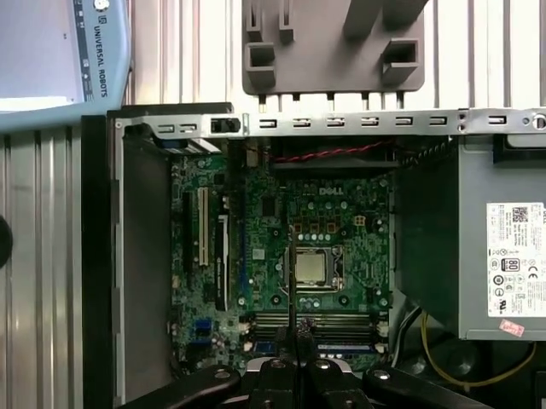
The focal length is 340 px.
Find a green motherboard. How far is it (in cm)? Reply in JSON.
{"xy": [232, 239], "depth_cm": 31.7}
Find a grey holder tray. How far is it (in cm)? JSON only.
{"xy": [304, 46], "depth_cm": 38.6}
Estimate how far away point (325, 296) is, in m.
0.374
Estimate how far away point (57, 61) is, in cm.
37.7
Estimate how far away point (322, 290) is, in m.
0.370
